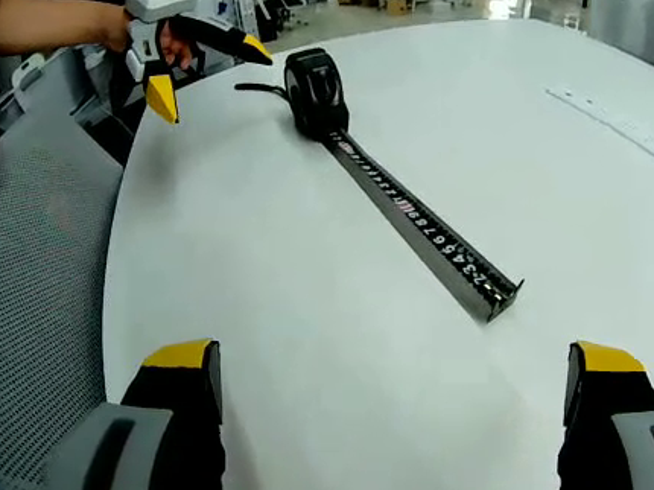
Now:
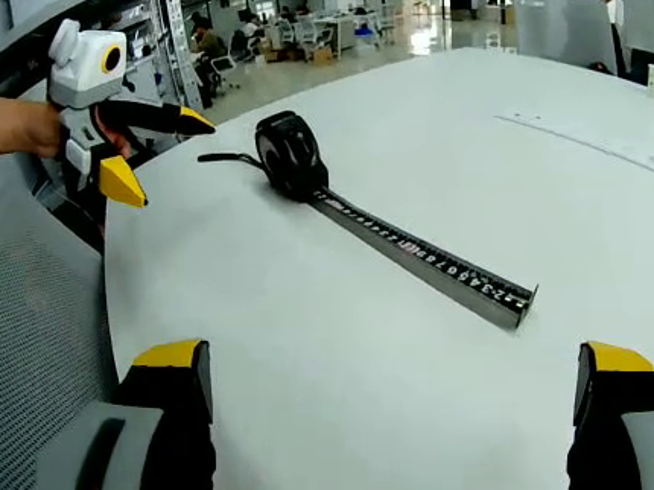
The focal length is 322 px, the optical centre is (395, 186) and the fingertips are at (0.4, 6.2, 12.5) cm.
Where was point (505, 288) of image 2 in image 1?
[488, 274]
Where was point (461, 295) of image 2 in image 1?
[441, 270]
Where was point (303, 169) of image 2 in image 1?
[322, 108]
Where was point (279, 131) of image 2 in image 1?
[303, 66]
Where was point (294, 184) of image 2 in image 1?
[311, 121]
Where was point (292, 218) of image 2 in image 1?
[305, 155]
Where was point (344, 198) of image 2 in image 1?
[358, 143]
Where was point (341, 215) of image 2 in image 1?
[349, 160]
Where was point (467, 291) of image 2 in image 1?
[448, 267]
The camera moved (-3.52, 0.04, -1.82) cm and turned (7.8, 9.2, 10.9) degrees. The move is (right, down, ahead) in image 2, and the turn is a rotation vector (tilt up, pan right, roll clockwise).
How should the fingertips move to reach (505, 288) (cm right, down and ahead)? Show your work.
In image 1: (488, 274)
Lens distortion: small
With the camera's turn undone = (488, 274) rotated by (-7.8, -9.2, -10.9) degrees = (456, 304)
Shift in x = 456 - 505 = -49 px
Pixels from centre = 456 - 395 = 61 px
Depth = (focal length * move right - pixels from centre * move ahead) / shift = (322 * (-3.52) - 61 * (-1.82)) / (-49) = (-1133.44 - (-111.02)) / (-49) = -1022.42 / (-49) = 20.9 cm
Right of the camera: about 7.7 cm
Down from the camera: about 7.1 cm
Offset = (right, down, depth) - fingertips = (7.7, 7.1, 20.9) - (0.4, 6.2, 12.5) = (7.3, 0.9, 8.4) cm
Would closing now pinch that exact spot? no
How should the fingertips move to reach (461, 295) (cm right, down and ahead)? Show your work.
In image 1: (441, 270)
Lens distortion: small
With the camera's turn undone = (441, 270) rotated by (-7.8, -9.2, -10.9) degrees = (410, 311)
Shift in x = 410 - 461 = -51 px
Pixels from centre = 410 - 395 = 15 px
Depth = (focal length * move right - pixels from centre * move ahead) / shift = (322 * (-3.52) - 15 * (-1.82)) / (-51) = (-1133.44 - (-27.3)) / (-51) = -1106.14 / (-51) = 21.7 cm
Right of the camera: about 4.7 cm
Down from the camera: about 7.7 cm
Offset = (right, down, depth) - fingertips = (4.7, 7.7, 21.7) - (0.4, 6.2, 12.5) = (4.3, 1.5, 9.2) cm
Would closing now pinch that exact spot? no
